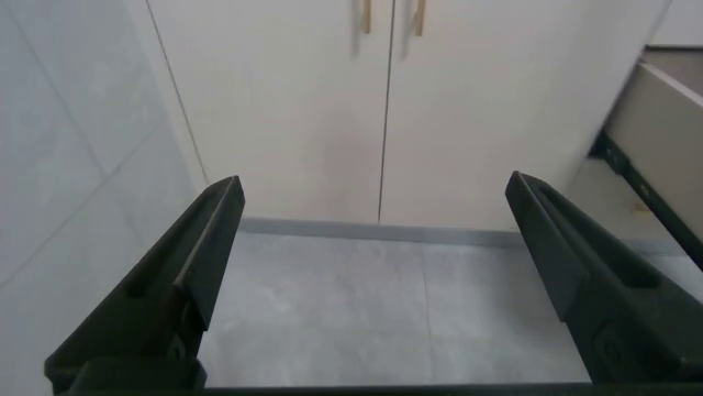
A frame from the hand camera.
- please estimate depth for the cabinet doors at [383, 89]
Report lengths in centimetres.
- 63.7 cm
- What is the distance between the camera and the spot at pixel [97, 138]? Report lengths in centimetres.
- 52.9 cm
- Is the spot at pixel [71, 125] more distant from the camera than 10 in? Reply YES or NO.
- YES
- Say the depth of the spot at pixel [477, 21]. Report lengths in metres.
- 0.547 m
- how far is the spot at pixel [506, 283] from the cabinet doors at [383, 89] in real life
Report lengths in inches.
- 22.9 in
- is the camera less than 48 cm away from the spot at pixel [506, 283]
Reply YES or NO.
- NO
